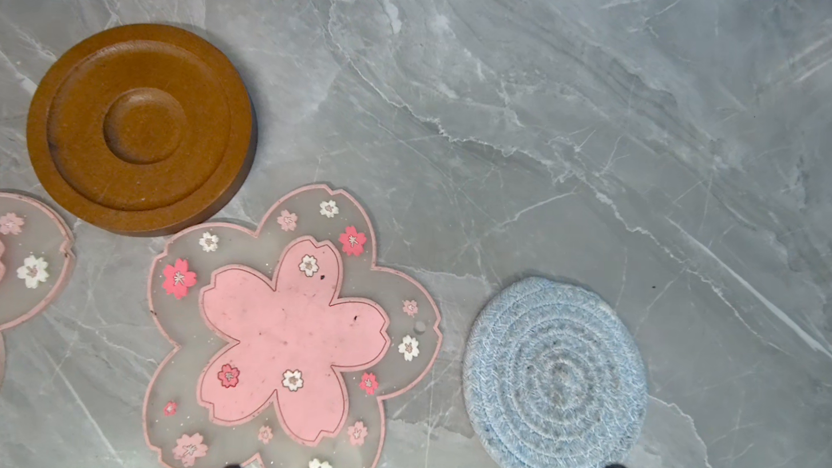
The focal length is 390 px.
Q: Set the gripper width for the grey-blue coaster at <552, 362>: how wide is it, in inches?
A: Roughly 4.3 inches.
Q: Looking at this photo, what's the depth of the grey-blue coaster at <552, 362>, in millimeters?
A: The depth is 219 millimeters.
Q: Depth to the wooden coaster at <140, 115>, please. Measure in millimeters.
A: The camera is 212 millimeters from the wooden coaster at <140, 115>.
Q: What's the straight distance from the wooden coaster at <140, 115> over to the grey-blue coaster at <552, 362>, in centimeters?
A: roughly 26.2 centimeters
